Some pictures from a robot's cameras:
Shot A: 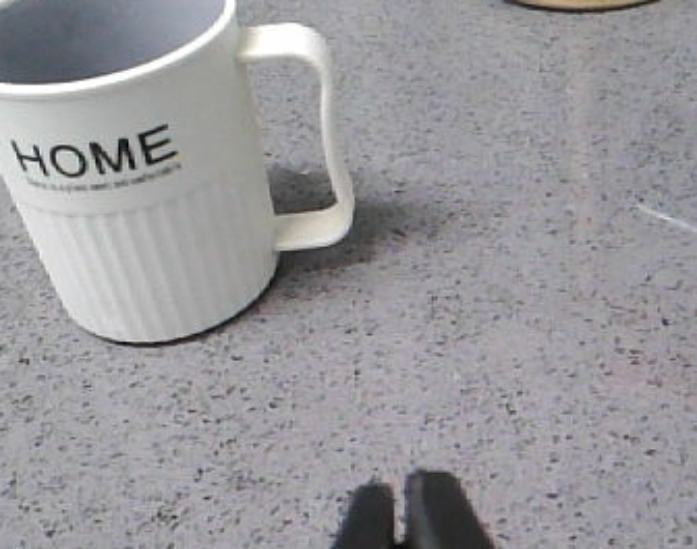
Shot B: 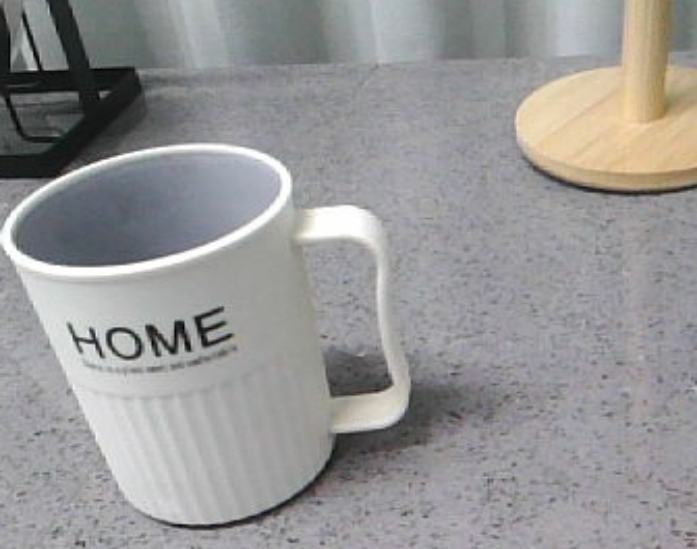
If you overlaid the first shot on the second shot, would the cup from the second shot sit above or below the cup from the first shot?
below
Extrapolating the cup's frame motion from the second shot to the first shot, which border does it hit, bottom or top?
top
